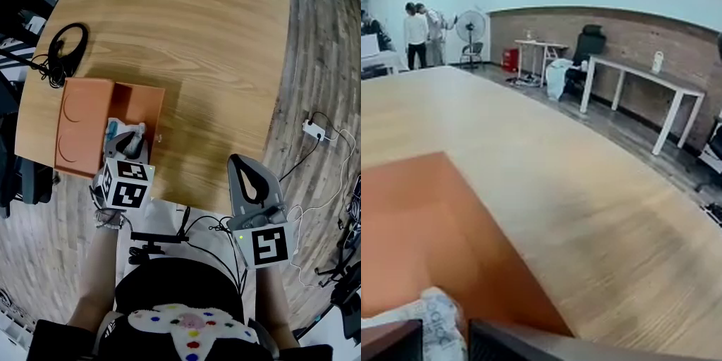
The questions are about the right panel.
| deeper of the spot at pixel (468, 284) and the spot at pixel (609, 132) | the spot at pixel (609, 132) |
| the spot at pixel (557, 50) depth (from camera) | 3.98 metres |
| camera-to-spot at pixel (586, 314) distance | 0.14 metres |
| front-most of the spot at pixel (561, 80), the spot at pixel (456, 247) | the spot at pixel (456, 247) |
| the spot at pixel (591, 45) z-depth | 3.41 metres |
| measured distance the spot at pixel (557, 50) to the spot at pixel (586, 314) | 4.57 metres |
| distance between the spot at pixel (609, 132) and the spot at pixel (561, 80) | 1.21 metres |
